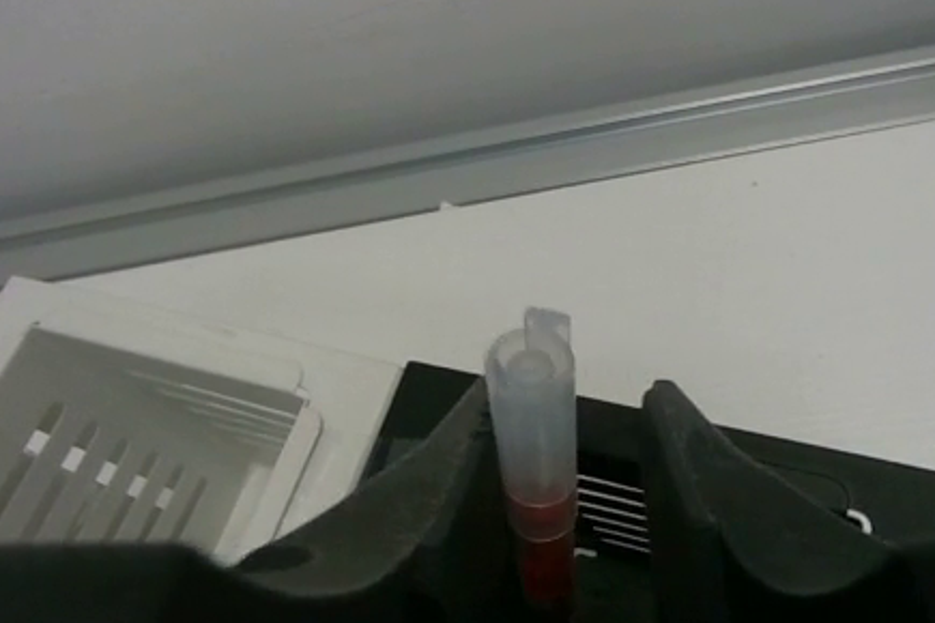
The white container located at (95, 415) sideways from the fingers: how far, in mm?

120 mm to the left

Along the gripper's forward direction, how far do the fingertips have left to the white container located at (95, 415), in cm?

3.1 cm

